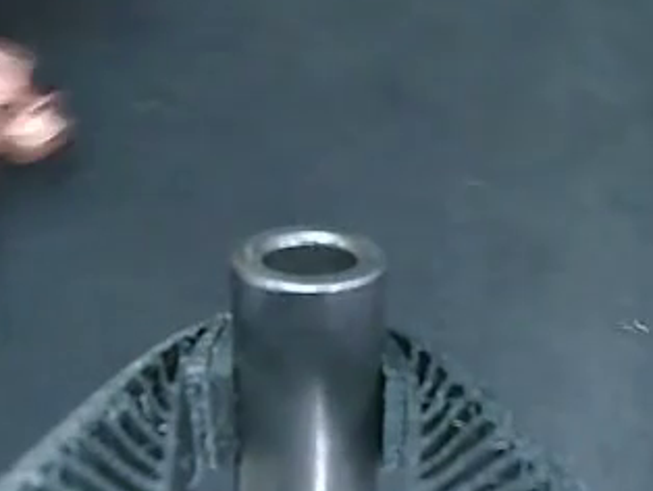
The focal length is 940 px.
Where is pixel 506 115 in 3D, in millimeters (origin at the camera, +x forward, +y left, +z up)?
(266, -51, 37)

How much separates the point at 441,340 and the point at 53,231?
0.116 m

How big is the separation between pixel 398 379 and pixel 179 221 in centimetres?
15.7

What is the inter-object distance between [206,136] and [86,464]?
0.573 feet

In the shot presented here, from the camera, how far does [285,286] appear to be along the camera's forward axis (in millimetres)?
114

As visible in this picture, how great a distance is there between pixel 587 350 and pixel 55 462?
0.666 feet

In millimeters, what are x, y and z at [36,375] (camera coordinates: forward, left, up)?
(274, 83, -37)

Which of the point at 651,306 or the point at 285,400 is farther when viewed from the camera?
the point at 651,306

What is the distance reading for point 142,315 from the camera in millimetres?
272

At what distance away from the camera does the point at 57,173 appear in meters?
0.268

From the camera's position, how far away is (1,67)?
252 millimetres

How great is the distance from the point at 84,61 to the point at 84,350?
83 mm

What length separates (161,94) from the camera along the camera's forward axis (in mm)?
266

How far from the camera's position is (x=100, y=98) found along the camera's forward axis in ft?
0.873

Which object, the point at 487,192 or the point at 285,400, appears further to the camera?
the point at 487,192

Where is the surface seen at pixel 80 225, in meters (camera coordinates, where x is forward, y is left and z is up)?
(0.269, 0.070, 0.006)

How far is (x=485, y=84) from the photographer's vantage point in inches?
10.45

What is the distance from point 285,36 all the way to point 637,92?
10.0 centimetres

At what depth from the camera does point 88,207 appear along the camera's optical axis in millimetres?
269

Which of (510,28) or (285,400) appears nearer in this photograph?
(285,400)

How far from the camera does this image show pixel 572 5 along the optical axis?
26.3cm
